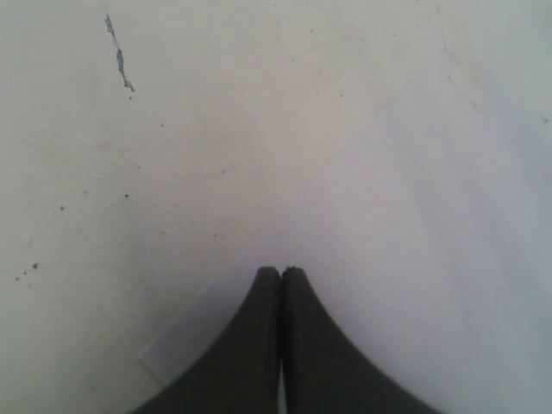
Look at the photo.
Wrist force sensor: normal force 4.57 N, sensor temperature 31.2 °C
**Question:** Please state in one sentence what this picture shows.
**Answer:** The picture shows a plain, pale sheet resembling paper on a worn off-white surface, with dark gripper fingers at the bottom edge.

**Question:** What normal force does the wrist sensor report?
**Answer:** The wrist sensor reports a normal force of 4.57 N.

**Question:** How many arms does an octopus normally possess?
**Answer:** An octopus normally possesses eight arms.

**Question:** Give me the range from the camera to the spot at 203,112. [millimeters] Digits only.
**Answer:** 158

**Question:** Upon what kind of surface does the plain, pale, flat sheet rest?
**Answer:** The sheet rests on an off-white surface marked with dark specks and scratches.

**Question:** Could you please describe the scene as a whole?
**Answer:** A worn, off-white surface with scattered dark specks and a chipped line fills much of the view. A smooth, pale sheet with a faint lavender tint covers much of the right side. Two dark, pointed gripper fingers meet near the bottom centre.

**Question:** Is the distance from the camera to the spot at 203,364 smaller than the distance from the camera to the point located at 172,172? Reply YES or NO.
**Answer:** YES

